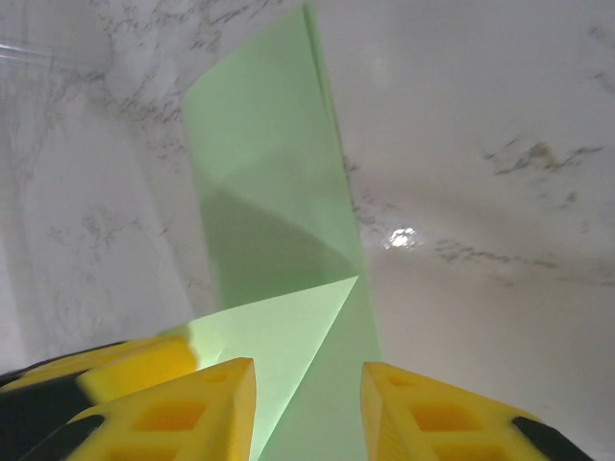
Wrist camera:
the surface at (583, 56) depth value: 8.3 cm.
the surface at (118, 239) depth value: 29.1 cm.
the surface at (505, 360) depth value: 10.3 cm.
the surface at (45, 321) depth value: 52.5 cm.
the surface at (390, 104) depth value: 11.7 cm.
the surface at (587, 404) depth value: 9.1 cm.
